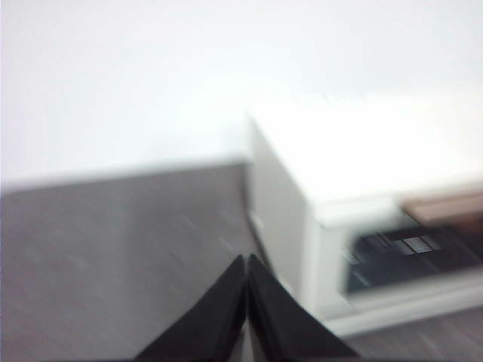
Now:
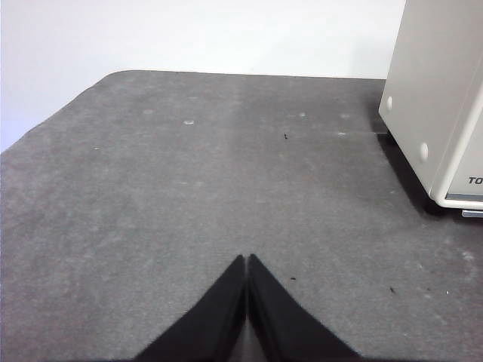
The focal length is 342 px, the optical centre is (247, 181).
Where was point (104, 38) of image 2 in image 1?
out of view
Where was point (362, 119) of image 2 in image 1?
[241, 216]
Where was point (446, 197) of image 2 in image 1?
hidden
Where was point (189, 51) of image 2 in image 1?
[67, 166]
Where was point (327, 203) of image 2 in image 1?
hidden
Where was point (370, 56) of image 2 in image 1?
[240, 143]
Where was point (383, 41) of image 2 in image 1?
[248, 130]
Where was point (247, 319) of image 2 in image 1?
on the gripper
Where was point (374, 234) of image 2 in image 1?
out of view
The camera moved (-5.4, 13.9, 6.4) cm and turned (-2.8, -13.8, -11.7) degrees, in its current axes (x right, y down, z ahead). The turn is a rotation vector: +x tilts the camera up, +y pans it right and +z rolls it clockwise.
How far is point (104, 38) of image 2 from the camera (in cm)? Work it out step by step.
In image 1: out of view, so can't triangulate
Depth by eye ≈ 67.4 cm
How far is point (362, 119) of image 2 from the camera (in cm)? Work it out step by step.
In image 1: (241, 216)
Lens distortion: small
Corrected for the turn = (241, 216) rotated by (2.8, 13.8, 11.7) degrees = (318, 206)
Shift in y = 206 − 119 = 87 px
Pixels from centre = 206 − 181 = 25 px
Depth = (focal length × move down − pixels from centre × move ahead) / shift = (342 × 13.9 − 25 × 6.4) / 87 = (4753.8 − 160) / 87 = 4593.8 / 87 = 52.8 cm
